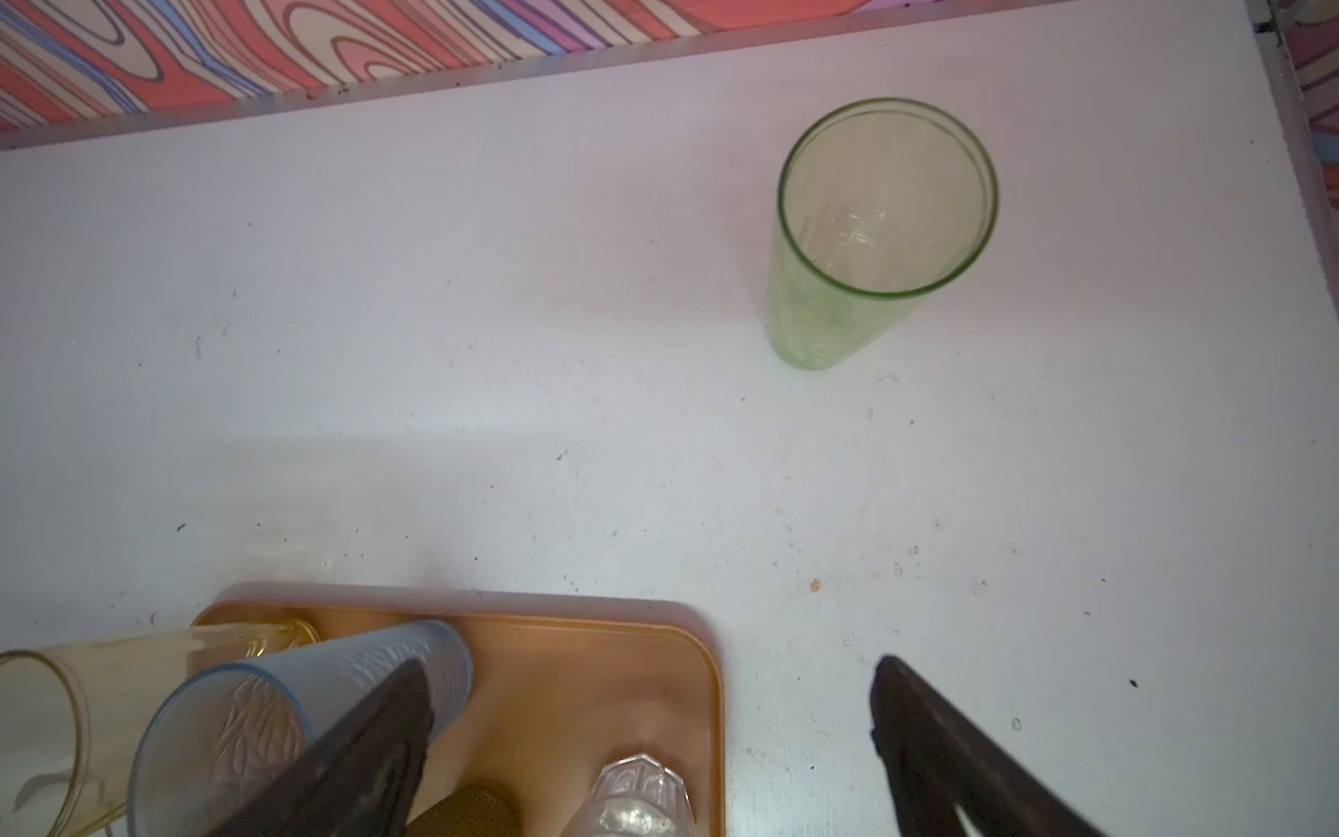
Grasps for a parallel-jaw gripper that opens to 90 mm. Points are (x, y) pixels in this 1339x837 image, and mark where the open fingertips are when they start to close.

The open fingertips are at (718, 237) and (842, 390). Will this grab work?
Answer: No

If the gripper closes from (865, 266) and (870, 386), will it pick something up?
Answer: Yes

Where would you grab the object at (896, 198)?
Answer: [[751, 246], [948, 316]]

